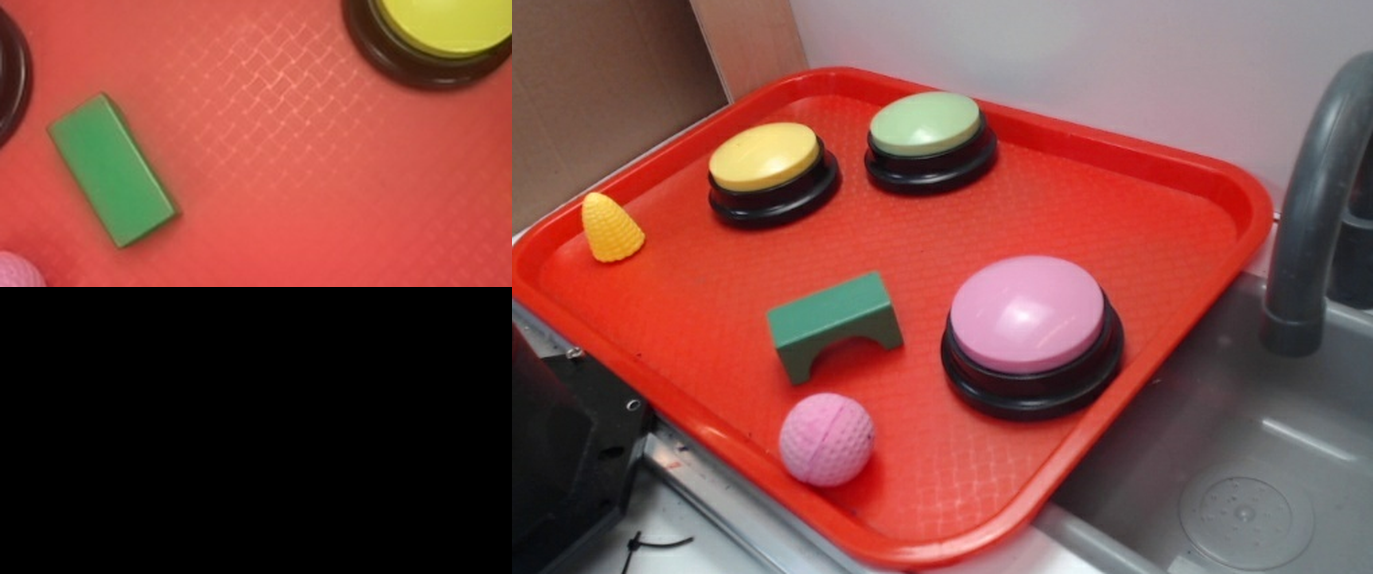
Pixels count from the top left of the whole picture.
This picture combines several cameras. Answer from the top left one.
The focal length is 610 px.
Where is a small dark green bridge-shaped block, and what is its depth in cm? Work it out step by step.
Pixel: (113, 168)
Edges: (76, 110), (149, 233)
Size in the image = √((149 - 76)² + (233 - 110)²) = 143 px
Real size ≈ 5.9 cm
Distance from the camera = focal length · real size / size in the image = 610 · 5.9 / 143 = 25.2 cm
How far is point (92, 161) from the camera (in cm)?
24.7
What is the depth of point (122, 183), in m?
0.25
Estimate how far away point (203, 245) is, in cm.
27.8
